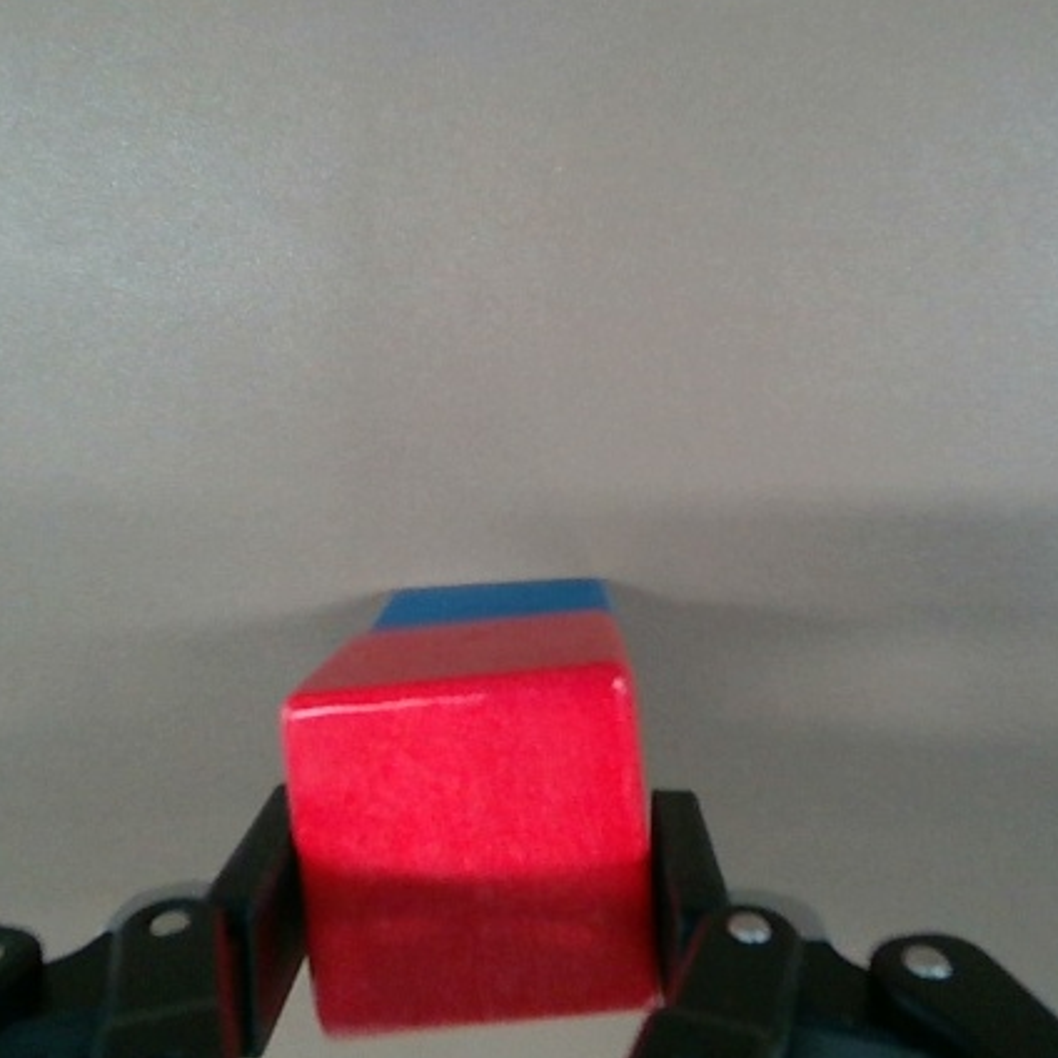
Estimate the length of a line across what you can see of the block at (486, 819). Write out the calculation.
Real size: about 4.9 cm
Edges: (298, 838), (645, 803)
Size in the image = sqrt((645 - 298)^2 + (838 - 803)^2) = 349 px
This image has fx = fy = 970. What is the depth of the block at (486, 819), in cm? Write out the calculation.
Depth = focal length * real size / size in the image = 970 * 4.9 / 349 = 13.6 cm
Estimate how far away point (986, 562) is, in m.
0.225
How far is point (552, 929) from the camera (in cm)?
13.6
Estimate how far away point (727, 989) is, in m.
0.102
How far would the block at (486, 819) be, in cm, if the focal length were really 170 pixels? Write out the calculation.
Depth = focal length * real size / size in the image = 170 * 4.9 / 349 = 2.4 cm
